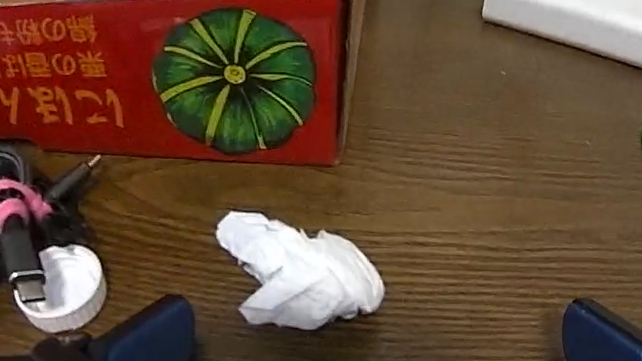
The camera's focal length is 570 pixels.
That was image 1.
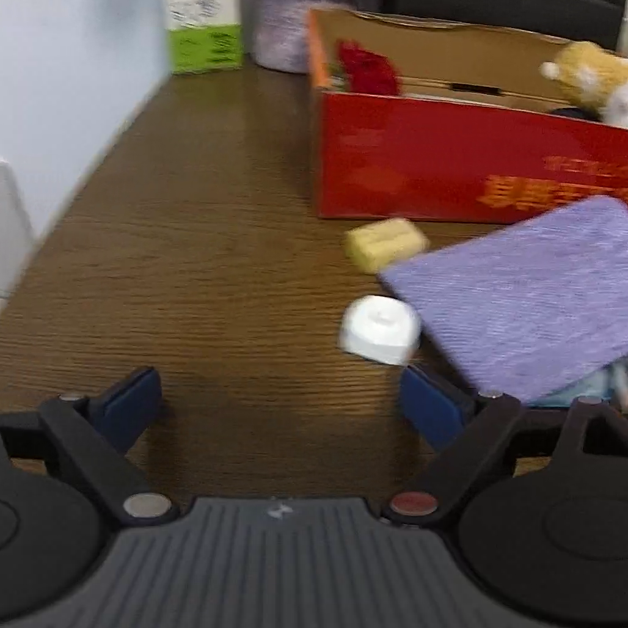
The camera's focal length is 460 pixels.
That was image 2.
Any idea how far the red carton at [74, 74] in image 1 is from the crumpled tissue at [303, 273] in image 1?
12.2 centimetres
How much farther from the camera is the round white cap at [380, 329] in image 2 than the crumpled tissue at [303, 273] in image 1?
2.6 centimetres
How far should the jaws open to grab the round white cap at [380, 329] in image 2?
3.1 centimetres
